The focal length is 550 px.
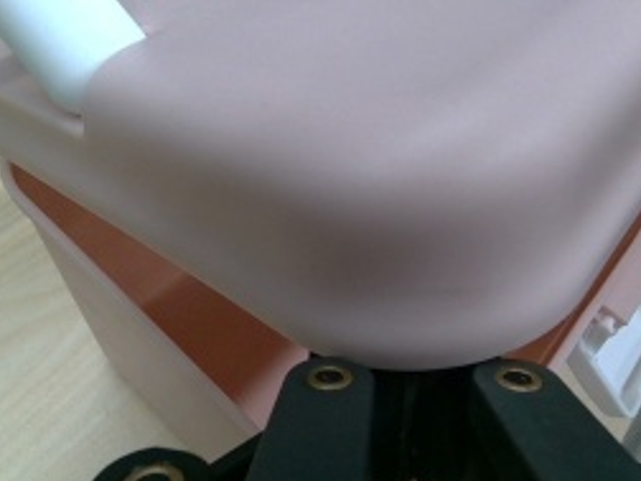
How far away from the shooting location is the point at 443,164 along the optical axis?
2.79 inches

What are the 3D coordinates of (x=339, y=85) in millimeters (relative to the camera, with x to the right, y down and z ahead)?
(3, -24, 85)

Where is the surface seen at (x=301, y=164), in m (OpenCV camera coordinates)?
(-0.002, -0.010, 0.075)

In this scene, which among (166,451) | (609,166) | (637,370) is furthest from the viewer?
(637,370)

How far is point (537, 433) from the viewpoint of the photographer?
6.1 cm

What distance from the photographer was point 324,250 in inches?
3.00

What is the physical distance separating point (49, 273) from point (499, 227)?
258 millimetres

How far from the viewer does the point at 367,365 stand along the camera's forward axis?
0.268ft

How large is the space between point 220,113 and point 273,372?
19.2 cm

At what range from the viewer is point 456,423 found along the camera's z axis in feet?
0.26

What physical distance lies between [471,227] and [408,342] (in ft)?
0.06

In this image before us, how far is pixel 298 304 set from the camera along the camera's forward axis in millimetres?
84

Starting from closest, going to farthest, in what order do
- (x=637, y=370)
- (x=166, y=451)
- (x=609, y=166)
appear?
(x=166, y=451) → (x=609, y=166) → (x=637, y=370)

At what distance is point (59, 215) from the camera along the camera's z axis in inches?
7.08

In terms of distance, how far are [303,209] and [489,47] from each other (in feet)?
0.14

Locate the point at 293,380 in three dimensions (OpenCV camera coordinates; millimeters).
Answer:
(-4, 19, 74)

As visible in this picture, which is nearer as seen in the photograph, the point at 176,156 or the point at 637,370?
the point at 176,156

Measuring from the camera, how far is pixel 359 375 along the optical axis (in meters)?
0.07

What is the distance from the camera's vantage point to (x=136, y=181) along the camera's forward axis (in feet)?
0.32

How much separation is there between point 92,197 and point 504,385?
3.60 inches

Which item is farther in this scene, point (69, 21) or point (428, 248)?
point (69, 21)

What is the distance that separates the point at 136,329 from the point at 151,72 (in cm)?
7.8
